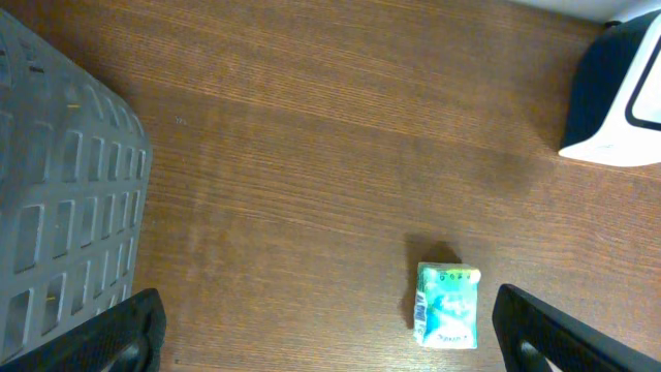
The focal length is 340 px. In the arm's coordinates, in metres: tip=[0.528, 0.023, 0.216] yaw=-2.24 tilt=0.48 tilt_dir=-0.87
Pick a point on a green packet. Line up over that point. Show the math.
Green packet: pixel (446, 293)
Where the gripper would land: (305, 224)
Error right in the picture ~ 0.125 m
Error up in the picture ~ -0.059 m
Picture right, in the arm's axes = (cos(yaw), sin(yaw)) = (cos(-2.24), sin(-2.24)) = (-0.620, -0.784)
Picture up, in the arm's axes = (-sin(yaw), cos(yaw)) = (0.784, -0.620)
Move = error right * picture right + error up * picture up = 0.125 * (-0.620, -0.784) + (-0.059) * (0.784, -0.620) = (-0.124, -0.061) m
New position = tip + move = (0.528, 0.023) + (-0.124, -0.061) = (0.404, -0.038) m
Length of the move = sqrt((-0.124)**2 + (-0.061)**2) = 0.138 m
Lined up already (within 0.02 m)? 0.138 >= 0.02, so no
